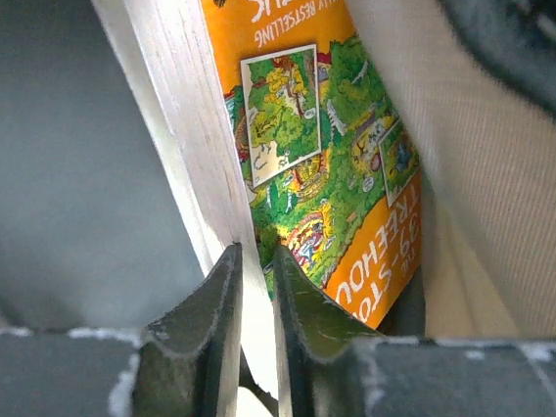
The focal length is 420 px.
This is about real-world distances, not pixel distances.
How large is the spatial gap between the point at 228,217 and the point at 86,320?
92 mm

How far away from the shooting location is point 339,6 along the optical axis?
0.517 ft

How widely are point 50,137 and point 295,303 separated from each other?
12.5 centimetres

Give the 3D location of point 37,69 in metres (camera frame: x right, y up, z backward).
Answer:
(-0.090, 0.052, -0.153)

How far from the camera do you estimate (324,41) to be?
0.508 ft

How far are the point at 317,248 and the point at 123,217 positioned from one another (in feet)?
0.290

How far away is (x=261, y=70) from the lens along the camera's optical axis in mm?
137

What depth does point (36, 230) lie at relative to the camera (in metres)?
0.164

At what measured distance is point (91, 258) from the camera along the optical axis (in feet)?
0.599

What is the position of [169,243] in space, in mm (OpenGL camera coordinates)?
(-54, -17, -210)

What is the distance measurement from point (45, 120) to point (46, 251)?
5.2 cm

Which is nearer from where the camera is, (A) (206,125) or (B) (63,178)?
(A) (206,125)

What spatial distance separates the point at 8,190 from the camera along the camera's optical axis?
154mm

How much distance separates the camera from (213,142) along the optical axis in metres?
0.135

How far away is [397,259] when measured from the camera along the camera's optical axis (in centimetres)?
22.3

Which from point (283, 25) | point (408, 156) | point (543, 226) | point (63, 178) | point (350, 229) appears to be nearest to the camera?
point (543, 226)

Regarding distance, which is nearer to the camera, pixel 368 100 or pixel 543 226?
pixel 543 226

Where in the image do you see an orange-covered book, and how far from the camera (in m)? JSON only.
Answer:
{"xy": [302, 162], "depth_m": 0.158}
